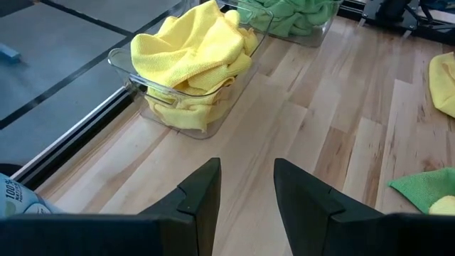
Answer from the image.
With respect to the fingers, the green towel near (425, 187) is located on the right.
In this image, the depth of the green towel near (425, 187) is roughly 12 in.
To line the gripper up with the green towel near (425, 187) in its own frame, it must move 5 in down.
